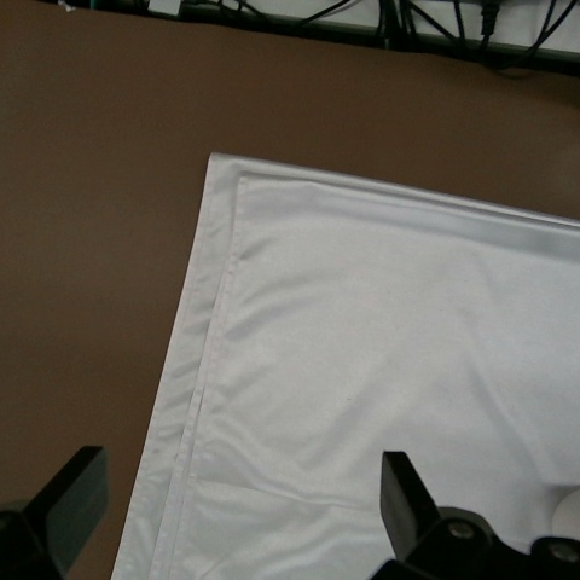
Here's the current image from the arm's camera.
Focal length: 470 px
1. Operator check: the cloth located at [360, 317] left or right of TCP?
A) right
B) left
A
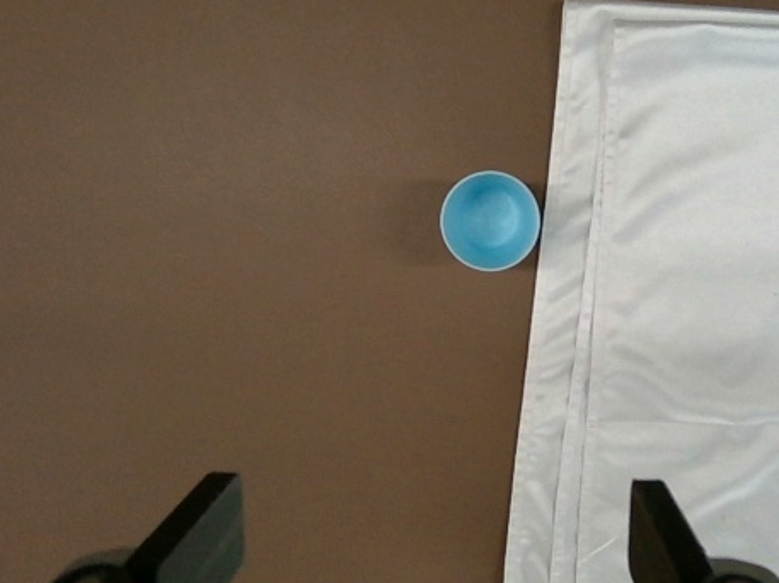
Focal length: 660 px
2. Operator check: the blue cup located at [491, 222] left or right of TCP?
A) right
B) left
A
